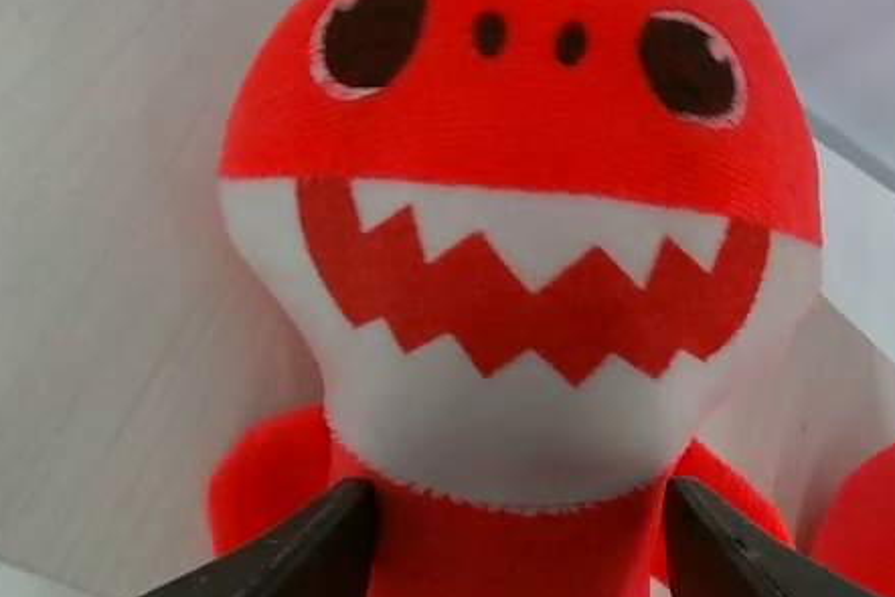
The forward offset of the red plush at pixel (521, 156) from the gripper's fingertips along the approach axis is 0.021 m.
